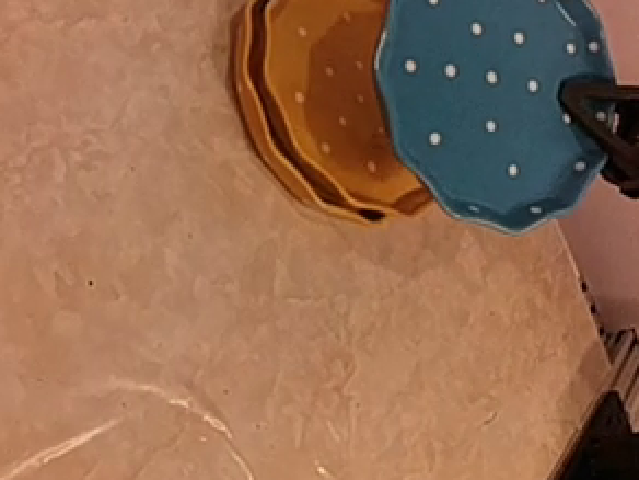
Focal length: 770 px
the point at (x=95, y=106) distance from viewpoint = 0.415 m
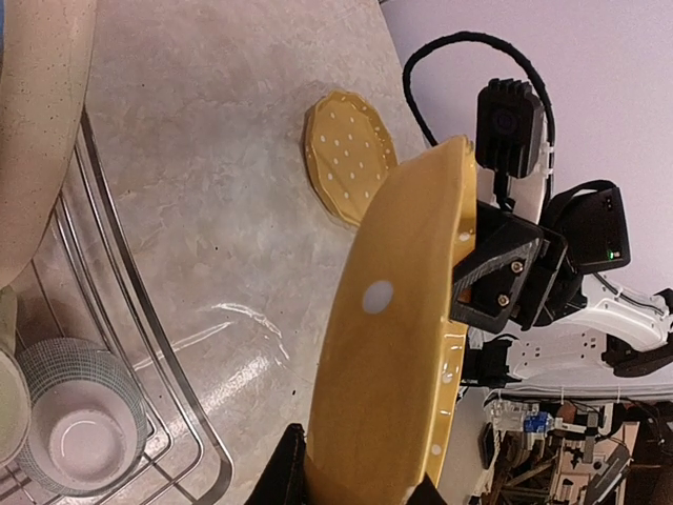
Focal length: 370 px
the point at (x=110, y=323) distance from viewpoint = 0.249 m
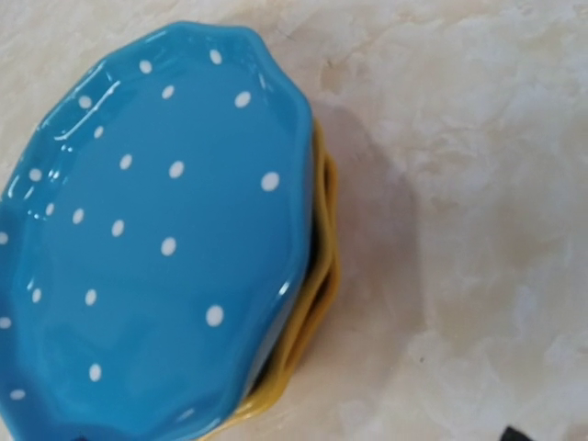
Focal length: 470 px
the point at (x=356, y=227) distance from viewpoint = 0.209 m
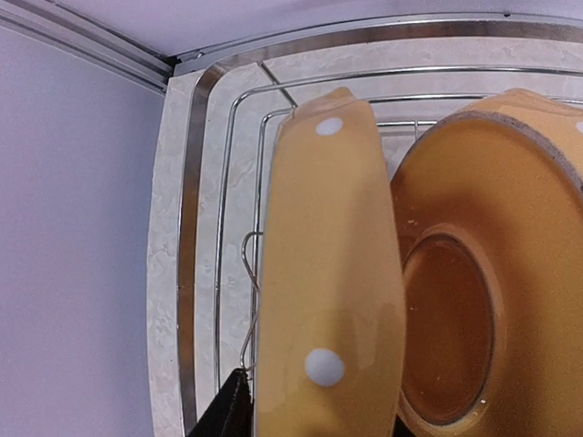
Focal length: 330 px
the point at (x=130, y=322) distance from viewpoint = 0.354 m
